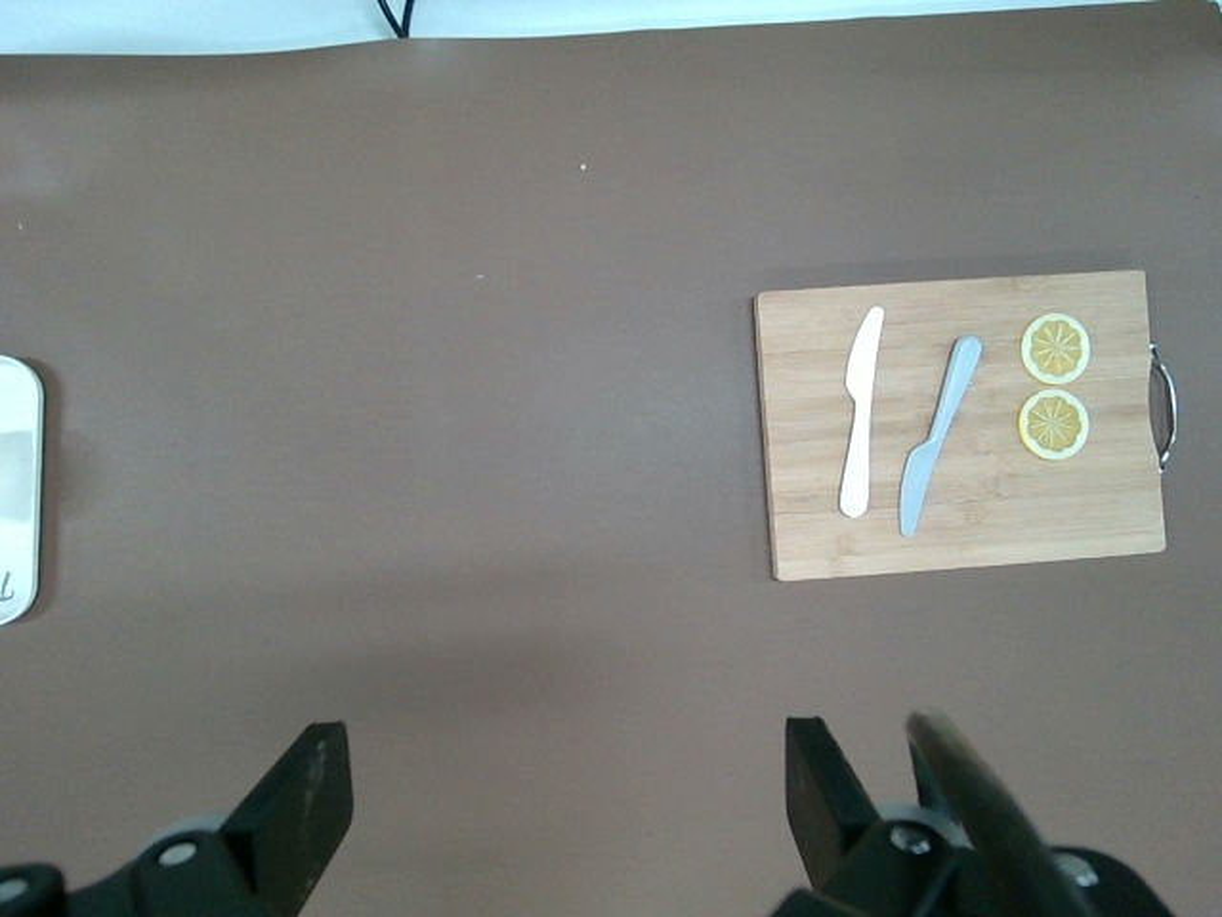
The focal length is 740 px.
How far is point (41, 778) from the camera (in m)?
0.60
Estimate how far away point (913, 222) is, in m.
0.62
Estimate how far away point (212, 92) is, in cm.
61.6
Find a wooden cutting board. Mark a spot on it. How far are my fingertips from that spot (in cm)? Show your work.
Where the fingertips would meet: at (567, 730), depth ≈ 16.4 cm
Wooden cutting board: at (1003, 505), depth ≈ 60.7 cm
Ahead = object depth - fingertip depth = 60.7 - 16.4 = 44.3 cm
Right of the fingertips ≈ 33.1 cm
Down from the fingertips ≈ -2.4 cm
Distance = √(ahead² + right² + down²) = √(44.3² + 33.1² + (-2.4)²) = 55.4 cm
